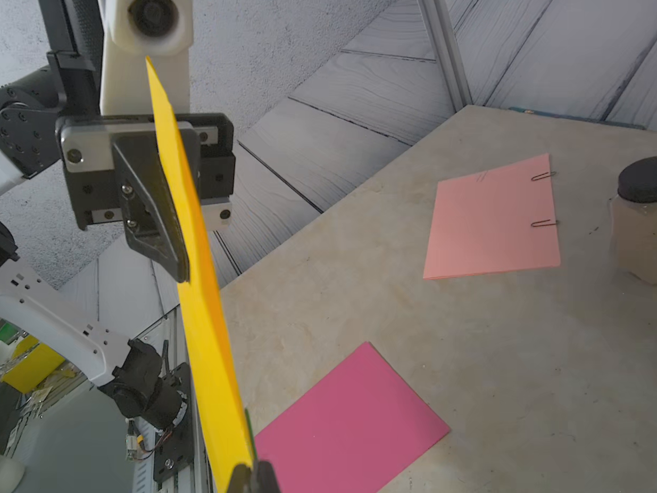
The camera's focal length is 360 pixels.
Of the two, the spot at column 69, row 412 and the spot at column 117, row 167, the one nearest the camera is the spot at column 117, row 167.
For the spot at column 182, row 439 versus the spot at column 298, row 147, closer to the camera is the spot at column 182, row 439.
In terms of distance to the camera, between the spot at column 173, row 56 and the spot at column 474, row 59 the larger belongs to the spot at column 474, row 59.
From the lens, the spot at column 243, row 104 is about 67.1 cm away.
The direct distance between the spot at column 243, row 104 and the spot at column 182, row 439 works out to 55.2 cm.
